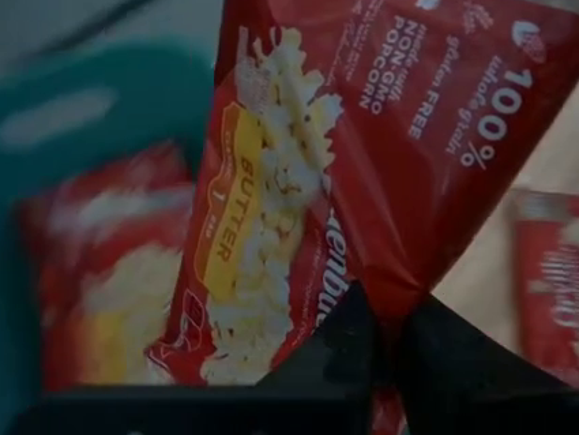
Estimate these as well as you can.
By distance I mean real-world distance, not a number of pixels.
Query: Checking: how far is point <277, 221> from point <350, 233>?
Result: 2.8 cm.
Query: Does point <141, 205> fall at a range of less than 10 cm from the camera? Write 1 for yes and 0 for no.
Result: 0
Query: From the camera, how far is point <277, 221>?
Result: 11.8 cm.
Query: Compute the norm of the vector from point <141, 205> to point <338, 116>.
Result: 20.3 cm.
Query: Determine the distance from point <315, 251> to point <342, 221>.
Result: 1.3 cm.
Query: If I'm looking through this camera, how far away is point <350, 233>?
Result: 9.6 cm.
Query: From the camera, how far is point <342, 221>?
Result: 9.7 cm.
